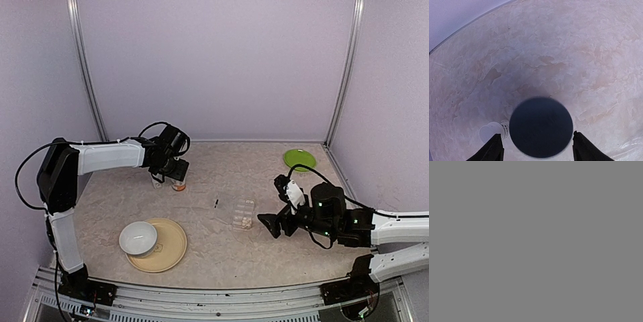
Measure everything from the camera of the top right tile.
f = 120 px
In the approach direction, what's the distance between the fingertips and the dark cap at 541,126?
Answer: 1.2 centimetres
